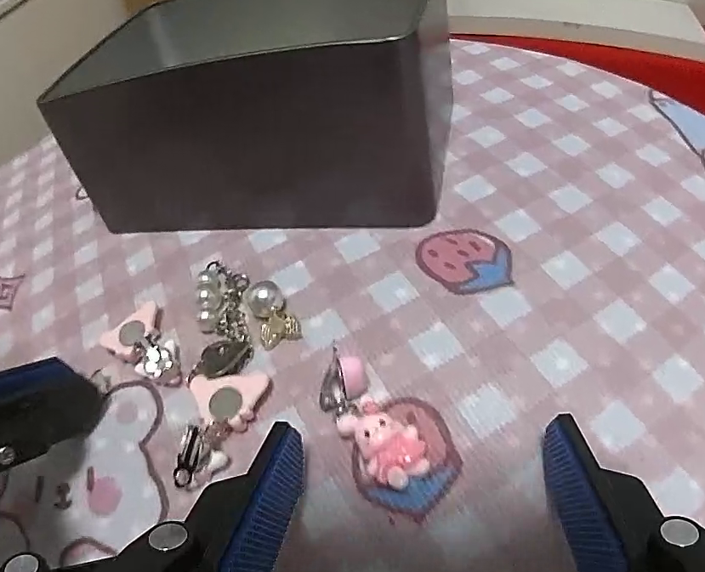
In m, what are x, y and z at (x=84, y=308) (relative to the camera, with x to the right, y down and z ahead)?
(-0.105, 0.008, 0.186)

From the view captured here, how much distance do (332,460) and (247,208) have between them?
0.10m

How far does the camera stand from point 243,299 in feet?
0.56

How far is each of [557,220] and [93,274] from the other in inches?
7.07

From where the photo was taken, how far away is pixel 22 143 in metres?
0.73

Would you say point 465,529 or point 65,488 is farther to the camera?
point 65,488

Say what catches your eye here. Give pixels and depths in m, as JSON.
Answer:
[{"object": "pink bunny charm", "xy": [390, 451], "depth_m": 0.123}]

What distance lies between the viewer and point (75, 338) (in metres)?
0.18

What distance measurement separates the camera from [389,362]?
14.5 cm

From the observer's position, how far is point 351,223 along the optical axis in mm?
182

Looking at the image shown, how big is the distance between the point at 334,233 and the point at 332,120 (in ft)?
0.15

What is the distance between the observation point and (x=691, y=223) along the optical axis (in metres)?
0.16

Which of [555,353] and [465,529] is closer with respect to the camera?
[465,529]

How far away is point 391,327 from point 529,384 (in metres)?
0.04

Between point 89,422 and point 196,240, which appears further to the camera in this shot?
point 196,240

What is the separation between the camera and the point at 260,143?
0.16 m

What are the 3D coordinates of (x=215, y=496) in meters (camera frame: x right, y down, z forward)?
(-0.026, 0.039, 0.091)

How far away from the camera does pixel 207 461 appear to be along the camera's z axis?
133 millimetres
